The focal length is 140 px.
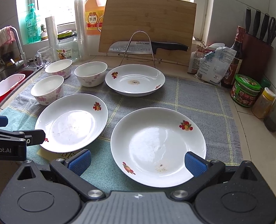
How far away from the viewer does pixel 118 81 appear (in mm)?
449

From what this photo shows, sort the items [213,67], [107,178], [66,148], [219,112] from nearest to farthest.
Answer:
[107,178]
[66,148]
[219,112]
[213,67]

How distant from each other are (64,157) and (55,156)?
0.022m

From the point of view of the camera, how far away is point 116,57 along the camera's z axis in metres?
0.619

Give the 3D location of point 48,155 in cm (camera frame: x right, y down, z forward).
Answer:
(-18.7, 9.0, 25.1)

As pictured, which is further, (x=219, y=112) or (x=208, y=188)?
(x=219, y=112)

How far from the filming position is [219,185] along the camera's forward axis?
53mm

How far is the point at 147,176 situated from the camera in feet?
0.736

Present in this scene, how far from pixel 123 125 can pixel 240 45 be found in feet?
1.522

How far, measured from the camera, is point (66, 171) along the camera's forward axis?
70 millimetres

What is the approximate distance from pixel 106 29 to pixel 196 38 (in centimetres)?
40.3

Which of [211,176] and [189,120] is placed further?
[189,120]

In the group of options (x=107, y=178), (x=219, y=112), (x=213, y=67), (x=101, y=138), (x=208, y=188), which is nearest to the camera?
(x=208, y=188)

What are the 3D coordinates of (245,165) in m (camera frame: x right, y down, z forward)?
(0.069, 0.034, 0.069)

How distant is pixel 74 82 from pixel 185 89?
370 millimetres

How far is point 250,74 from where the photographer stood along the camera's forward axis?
40.4 cm

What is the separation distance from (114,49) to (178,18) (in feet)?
0.862

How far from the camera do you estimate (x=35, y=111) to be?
344 mm

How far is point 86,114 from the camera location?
0.337m

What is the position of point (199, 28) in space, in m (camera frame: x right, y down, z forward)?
(0.280, -0.386, 0.537)

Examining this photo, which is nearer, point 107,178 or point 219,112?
point 107,178

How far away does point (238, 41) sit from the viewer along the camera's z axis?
0.359 metres

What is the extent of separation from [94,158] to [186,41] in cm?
46.2
